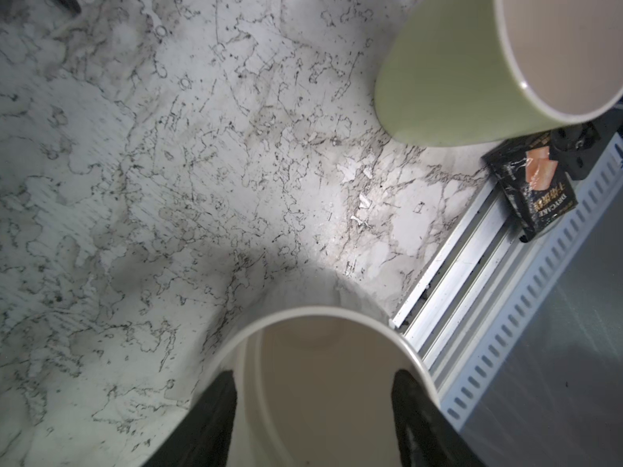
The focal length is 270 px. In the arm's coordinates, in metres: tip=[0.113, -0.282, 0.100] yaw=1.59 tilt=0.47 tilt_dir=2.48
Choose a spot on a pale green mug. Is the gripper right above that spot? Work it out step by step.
Pale green mug: at (455, 85)
Going straight down, the gripper lands at: (268, 299)
Error right in the image ≈ 0.065 m
Error up in the image ≈ 0.104 m
Image right, in the arm's axes = (cos(yaw), sin(yaw)) = (cos(1.59), sin(1.59)) = (-0.019, 1.000)
Image up, in the arm's axes = (-sin(yaw), cos(yaw)) = (-1.000, -0.019)
Move = error right * image right + error up * image up = 0.065 * (-0.019, 1.000) + 0.104 * (-1.000, -0.019) = (-0.105, 0.063) m
Goal = tip + move = (0.113, -0.282) + (-0.105, 0.063) = (0.008, -0.219) m
Distance to move = sqrt((-0.105)^2 + 0.063^2) = 0.122 m
Lined up (within 0.02 m)? 0.122 >= 0.02, so no
